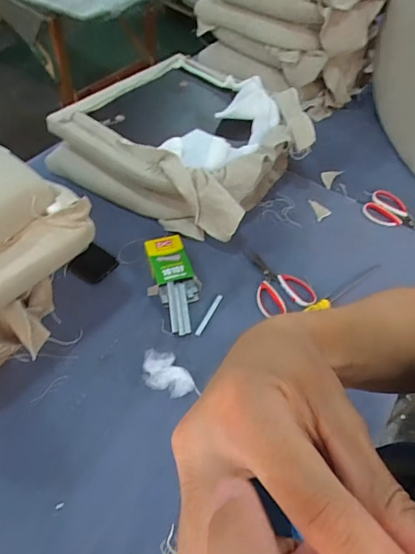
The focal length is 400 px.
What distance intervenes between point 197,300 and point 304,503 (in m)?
0.676

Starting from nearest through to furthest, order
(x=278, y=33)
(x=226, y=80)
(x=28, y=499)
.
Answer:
1. (x=28, y=499)
2. (x=226, y=80)
3. (x=278, y=33)

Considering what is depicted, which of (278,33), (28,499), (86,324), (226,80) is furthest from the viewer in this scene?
(278,33)

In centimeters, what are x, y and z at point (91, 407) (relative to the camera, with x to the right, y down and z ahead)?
(-19.3, 21.7, 66.1)

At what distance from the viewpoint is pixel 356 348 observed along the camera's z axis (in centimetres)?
26.0

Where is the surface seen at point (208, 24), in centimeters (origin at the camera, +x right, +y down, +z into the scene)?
(0.5, -84.2, 133.2)

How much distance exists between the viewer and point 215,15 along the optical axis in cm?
126.0

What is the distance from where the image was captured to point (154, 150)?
80.2cm

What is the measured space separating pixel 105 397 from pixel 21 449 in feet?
0.470

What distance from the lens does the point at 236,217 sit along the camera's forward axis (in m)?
0.788

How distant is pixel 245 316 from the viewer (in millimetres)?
790

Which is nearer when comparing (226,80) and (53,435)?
(53,435)

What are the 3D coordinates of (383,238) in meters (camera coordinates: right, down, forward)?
(0.419, -0.091, 0.950)

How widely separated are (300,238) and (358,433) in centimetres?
80.2

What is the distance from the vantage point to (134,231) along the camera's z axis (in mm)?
879

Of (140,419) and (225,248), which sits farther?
(225,248)

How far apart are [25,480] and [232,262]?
541 mm

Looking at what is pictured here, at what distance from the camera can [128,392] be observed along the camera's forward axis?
2.205 feet

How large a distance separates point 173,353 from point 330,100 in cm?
94.2

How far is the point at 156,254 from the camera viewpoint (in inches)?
32.33

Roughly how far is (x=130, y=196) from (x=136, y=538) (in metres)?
0.650

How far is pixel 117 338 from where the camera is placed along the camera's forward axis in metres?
0.739

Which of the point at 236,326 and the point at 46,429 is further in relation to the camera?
the point at 236,326
